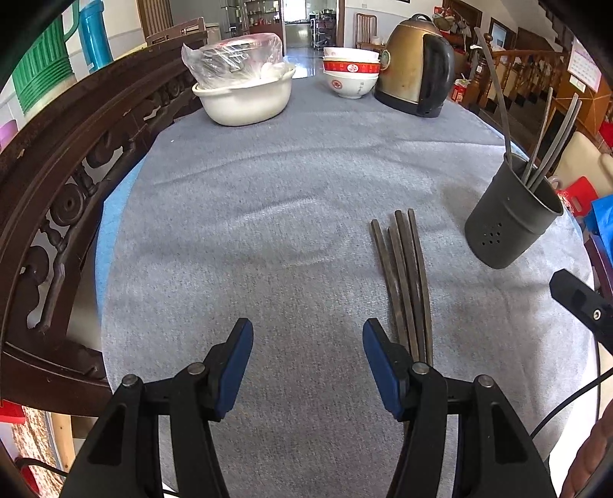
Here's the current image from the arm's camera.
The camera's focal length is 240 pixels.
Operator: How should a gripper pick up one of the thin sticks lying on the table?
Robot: Close the jaws gently across the middle of a single stick, keeping clear of its neighbours, and lift it straight up.
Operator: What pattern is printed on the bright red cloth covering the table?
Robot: The cloth is plain grey, not red.
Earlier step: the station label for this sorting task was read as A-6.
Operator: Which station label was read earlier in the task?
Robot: The station label read earlier was A-6.
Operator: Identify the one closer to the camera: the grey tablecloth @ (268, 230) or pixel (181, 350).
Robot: pixel (181, 350)
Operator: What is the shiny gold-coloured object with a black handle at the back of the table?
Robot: An electric kettle
